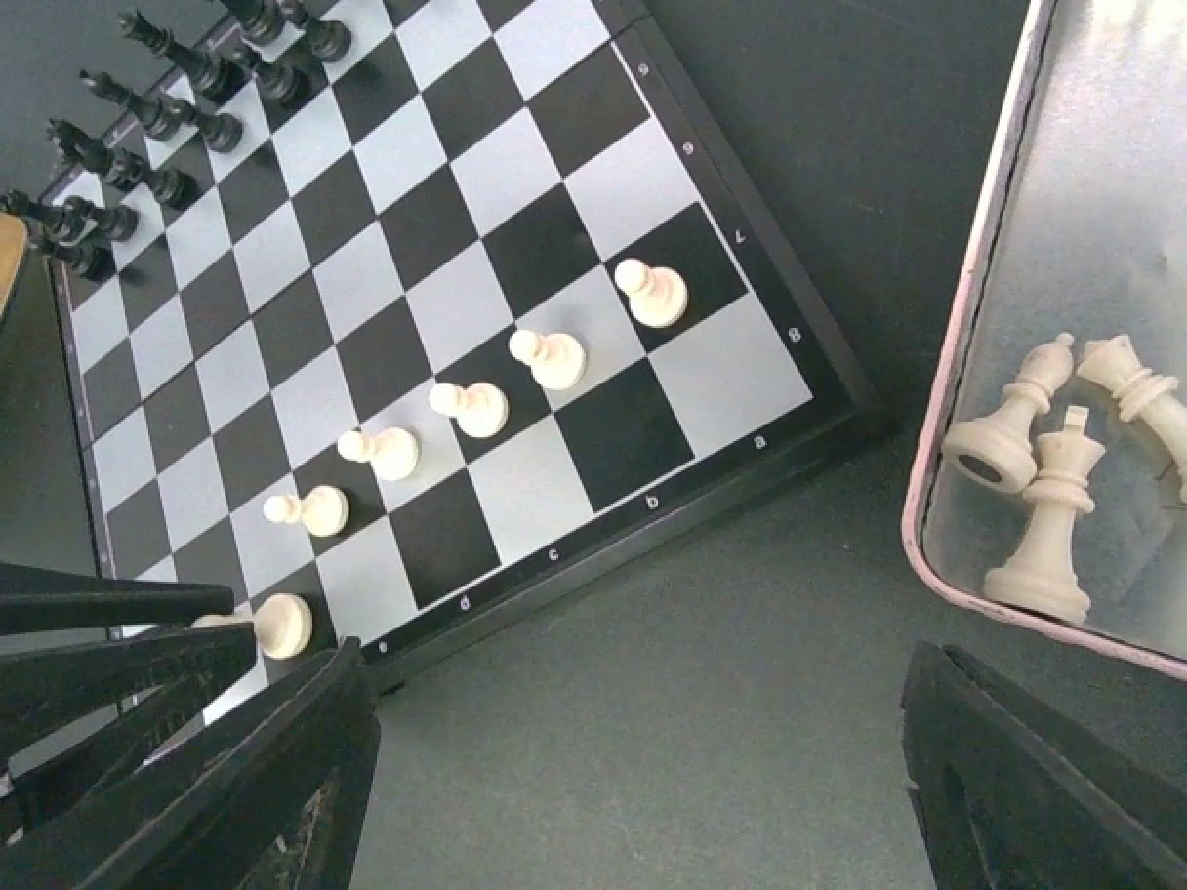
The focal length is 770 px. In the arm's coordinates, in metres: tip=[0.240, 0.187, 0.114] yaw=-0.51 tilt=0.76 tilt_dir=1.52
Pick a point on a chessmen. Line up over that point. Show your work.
Chessmen: pixel (1039, 578)
Spot straight below the gripper: (804, 640)
Gap right in the picture ≈ 0.052 m
Gap up in the picture ≈ 0.014 m
Picture right, in the arm's axes = (cos(yaw), sin(yaw)) = (cos(-0.51), sin(-0.51)) = (0.873, -0.488)
Picture up, in the arm's axes = (-sin(yaw), cos(yaw)) = (0.488, 0.873)
Move = gap right · picture right + gap up · picture up = 0.052 · (0.873, -0.488) + 0.014 · (0.488, 0.873) = (0.052, -0.013) m
Goal = tip + move = (0.240, 0.187) + (0.052, -0.013) = (0.292, 0.174) m
Distance to move = √(0.052² + (-0.013)²) = 0.054 m
Lined up already (within 0.02 m)? 0.054 ≥ 0.02, so no
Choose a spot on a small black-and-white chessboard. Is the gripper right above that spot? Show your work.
Small black-and-white chessboard: pixel (510, 137)
Spot straight below the gripper: (804, 640)
Gap right in the picture ≈ -0.079 m
Gap up in the picture ≈ 0.150 m
Picture right, in the arm's axes = (cos(yaw), sin(yaw)) = (cos(-0.51), sin(-0.51)) = (0.873, -0.488)
Picture up, in the arm's axes = (-sin(yaw), cos(yaw)) = (0.488, 0.873)
Move = gap right · picture right + gap up · picture up = -0.079 · (0.873, -0.488) + 0.150 · (0.488, 0.873) = (0.004, 0.170) m
Goal = tip + move = (0.240, 0.187) + (0.004, 0.170) = (0.244, 0.357) m
Distance to move = √(0.004² + 0.170²) = 0.170 m
Lined up (within 0.02 m)? 0.170 ≥ 0.02, so no
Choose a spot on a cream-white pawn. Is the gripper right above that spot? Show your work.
Cream-white pawn: pixel (656, 293)
Spot straight below the gripper: (804, 640)
Gap right in the picture ≈ -0.029 m
Gap up in the picture ≈ 0.086 m
Picture right, in the arm's axes = (cos(yaw), sin(yaw)) = (cos(-0.51), sin(-0.51)) = (0.873, -0.488)
Picture up, in the arm's axes = (-sin(yaw), cos(yaw)) = (0.488, 0.873)
Move = gap right · picture right + gap up · picture up = -0.029 · (0.873, -0.488) + 0.086 · (0.488, 0.873) = (0.017, 0.089) m
Goal = tip + move = (0.240, 0.187) + (0.017, 0.089) = (0.257, 0.276) m
Distance to move = √(0.017² + 0.089²) = 0.091 m
Lined up (within 0.02 m)? 0.091 ≥ 0.02, so no
